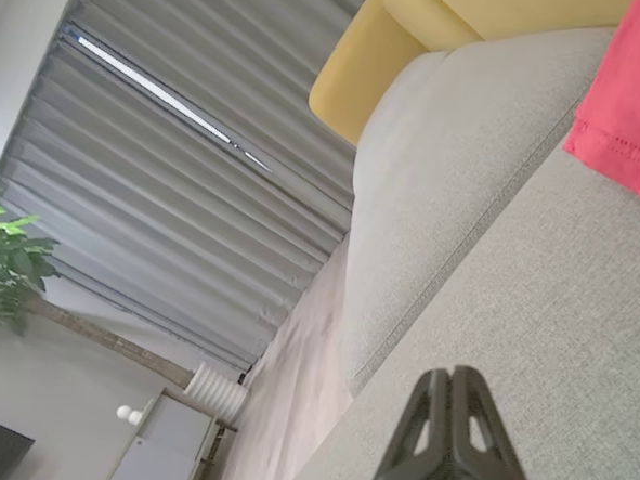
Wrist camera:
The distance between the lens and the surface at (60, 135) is 3.93 m.
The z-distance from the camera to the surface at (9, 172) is 4.03 m.
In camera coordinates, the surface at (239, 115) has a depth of 3.77 m.
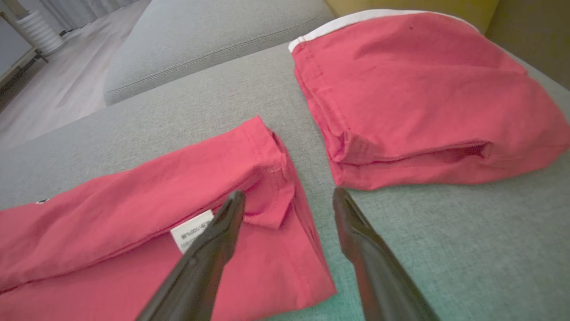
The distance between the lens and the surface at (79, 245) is 0.14 m.
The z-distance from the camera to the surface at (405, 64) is 0.15 m.
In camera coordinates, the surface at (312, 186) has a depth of 0.16 m.
